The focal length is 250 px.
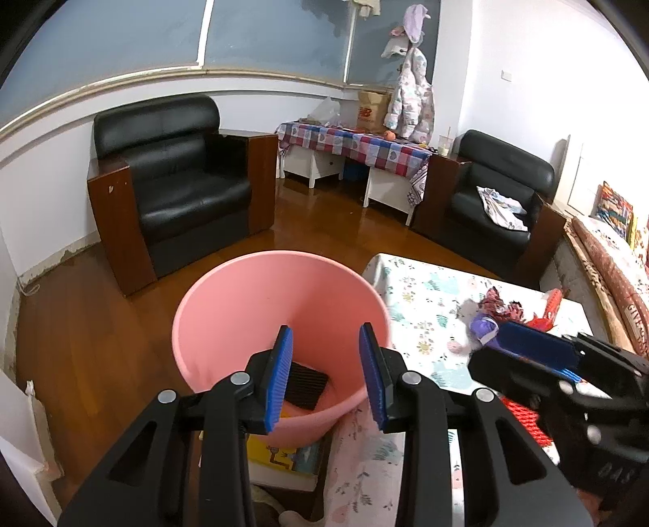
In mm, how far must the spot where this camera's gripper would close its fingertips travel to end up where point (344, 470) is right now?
177

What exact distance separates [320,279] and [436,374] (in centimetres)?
18.7

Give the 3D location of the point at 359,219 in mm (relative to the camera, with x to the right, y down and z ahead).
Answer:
(228, -314, 1639)

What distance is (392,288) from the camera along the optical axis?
0.332m

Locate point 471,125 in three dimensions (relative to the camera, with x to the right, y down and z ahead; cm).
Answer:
(117.0, -114.3, 152.1)

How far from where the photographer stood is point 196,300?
252mm

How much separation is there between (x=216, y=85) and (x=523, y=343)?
1.868 metres

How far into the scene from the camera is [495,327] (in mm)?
267

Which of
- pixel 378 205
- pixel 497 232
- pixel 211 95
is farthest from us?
pixel 378 205

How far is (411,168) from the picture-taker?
1.406m

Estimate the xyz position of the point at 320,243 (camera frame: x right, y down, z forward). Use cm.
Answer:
(-3.0, -12.7, 134.9)

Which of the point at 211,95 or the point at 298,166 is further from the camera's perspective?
the point at 298,166

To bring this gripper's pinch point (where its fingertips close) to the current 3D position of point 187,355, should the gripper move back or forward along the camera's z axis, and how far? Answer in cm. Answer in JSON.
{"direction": "forward", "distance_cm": 7.0}

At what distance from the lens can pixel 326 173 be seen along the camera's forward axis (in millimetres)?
2073

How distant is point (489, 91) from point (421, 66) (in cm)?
60.1

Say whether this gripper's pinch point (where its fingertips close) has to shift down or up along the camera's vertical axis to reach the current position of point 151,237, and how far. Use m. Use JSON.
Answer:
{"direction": "up", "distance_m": 0.151}

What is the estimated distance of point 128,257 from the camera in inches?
29.97

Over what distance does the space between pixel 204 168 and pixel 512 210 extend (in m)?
1.840

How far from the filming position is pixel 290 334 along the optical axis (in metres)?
0.115

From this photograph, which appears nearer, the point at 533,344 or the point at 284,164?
the point at 533,344

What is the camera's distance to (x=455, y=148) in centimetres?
163.2

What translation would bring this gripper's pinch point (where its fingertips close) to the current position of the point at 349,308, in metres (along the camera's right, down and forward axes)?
(0.030, 0.016, 0.176)

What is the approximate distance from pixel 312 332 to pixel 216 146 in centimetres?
120.8

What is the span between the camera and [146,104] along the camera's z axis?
0.903 meters

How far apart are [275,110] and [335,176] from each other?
2.776 feet

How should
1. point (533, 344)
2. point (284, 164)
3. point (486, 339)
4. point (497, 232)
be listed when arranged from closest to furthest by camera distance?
1. point (533, 344)
2. point (486, 339)
3. point (497, 232)
4. point (284, 164)

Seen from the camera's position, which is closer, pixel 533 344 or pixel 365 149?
pixel 533 344
